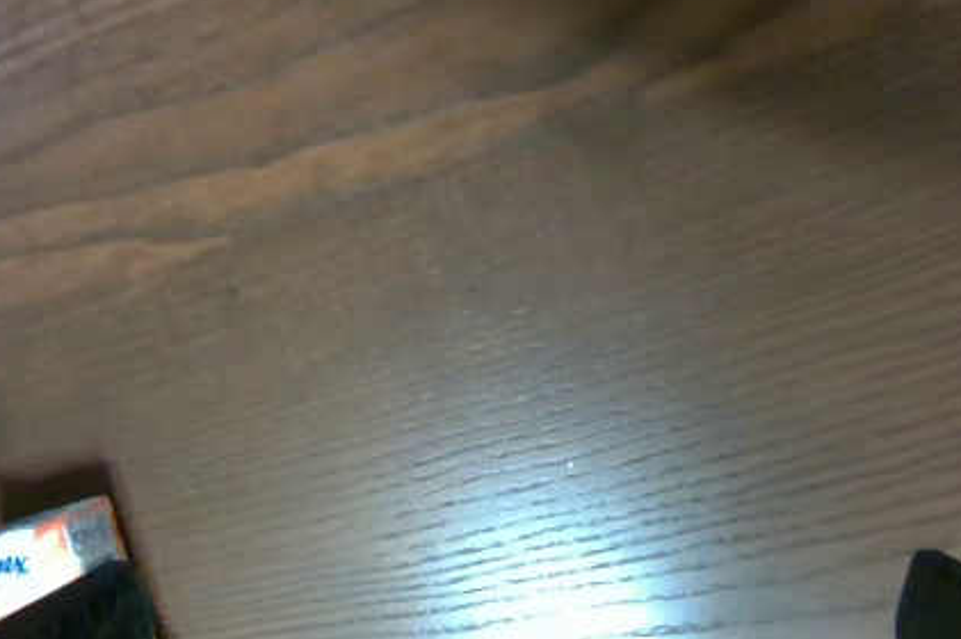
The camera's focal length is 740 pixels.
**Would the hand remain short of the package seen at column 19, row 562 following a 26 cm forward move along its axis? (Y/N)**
N

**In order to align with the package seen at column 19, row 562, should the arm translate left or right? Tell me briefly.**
Left!

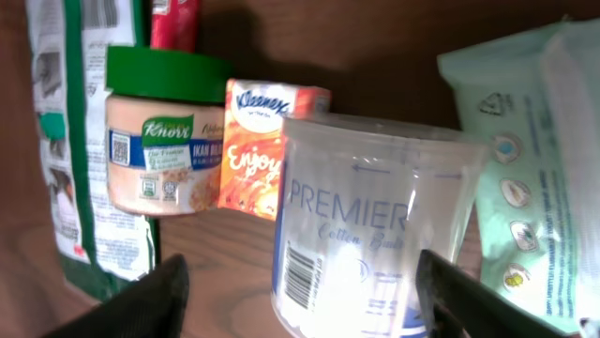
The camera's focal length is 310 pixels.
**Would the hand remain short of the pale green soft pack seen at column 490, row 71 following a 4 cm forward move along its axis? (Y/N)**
Y

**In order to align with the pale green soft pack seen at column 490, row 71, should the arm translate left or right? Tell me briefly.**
Right!

